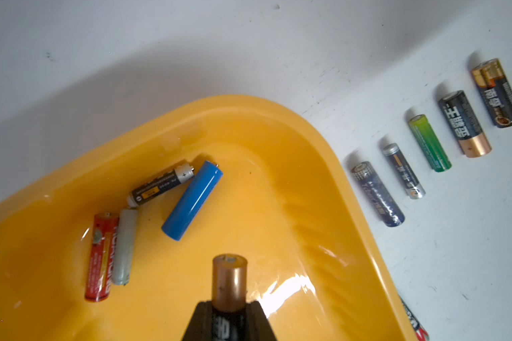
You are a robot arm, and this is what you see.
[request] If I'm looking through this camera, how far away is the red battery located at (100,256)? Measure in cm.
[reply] About 13.2 centimetres.
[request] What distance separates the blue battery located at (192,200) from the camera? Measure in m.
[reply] Close to 0.137 metres.
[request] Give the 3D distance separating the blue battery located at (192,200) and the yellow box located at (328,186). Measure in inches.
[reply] About 3.0 inches, straight-line.
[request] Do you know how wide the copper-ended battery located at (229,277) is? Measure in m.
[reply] That'd be about 0.013 metres.
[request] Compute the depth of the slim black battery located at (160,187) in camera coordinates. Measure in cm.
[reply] 13.6 centimetres, roughly.
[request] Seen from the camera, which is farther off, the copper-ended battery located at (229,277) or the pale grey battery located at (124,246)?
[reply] Looks like the pale grey battery.
